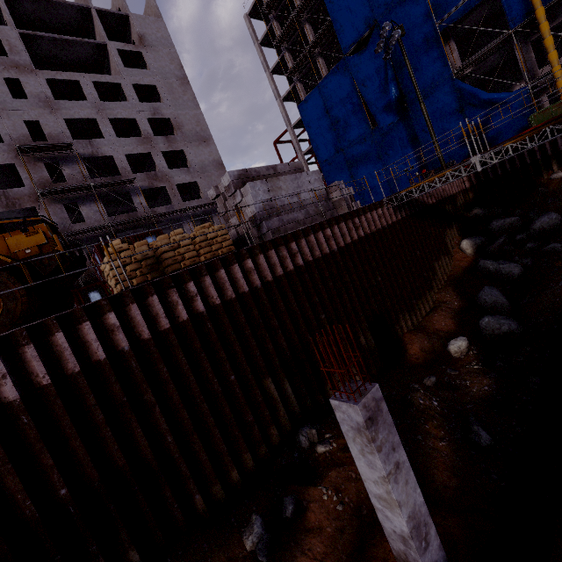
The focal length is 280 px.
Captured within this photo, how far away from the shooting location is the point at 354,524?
5.87m

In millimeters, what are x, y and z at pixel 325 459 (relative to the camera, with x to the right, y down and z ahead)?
(1150, 4635, 7289)

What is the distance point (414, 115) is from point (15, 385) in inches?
1292

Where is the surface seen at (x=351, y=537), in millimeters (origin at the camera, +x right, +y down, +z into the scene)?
(1429, 5192, 5680)

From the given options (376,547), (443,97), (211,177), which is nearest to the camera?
(376,547)

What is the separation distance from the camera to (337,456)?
725 centimetres

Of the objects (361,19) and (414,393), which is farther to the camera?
(361,19)

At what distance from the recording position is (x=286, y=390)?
29.0 feet

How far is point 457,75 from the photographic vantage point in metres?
24.5

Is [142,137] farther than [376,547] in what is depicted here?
Yes

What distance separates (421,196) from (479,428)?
1307 centimetres

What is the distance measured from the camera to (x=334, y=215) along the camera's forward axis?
12602 mm

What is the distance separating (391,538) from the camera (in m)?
4.89

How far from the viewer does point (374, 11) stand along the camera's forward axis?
2597 centimetres

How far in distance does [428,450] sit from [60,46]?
45.1 metres

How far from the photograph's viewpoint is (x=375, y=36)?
26547mm

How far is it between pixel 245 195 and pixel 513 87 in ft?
99.4

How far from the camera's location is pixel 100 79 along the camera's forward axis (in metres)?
29.9

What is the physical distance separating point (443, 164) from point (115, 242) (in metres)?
22.6

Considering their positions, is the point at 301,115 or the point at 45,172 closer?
the point at 45,172

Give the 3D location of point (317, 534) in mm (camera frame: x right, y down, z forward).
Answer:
(742, 5159, 5723)

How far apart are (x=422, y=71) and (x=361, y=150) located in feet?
27.9

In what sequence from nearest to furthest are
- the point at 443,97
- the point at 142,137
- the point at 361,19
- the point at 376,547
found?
the point at 376,547, the point at 443,97, the point at 361,19, the point at 142,137
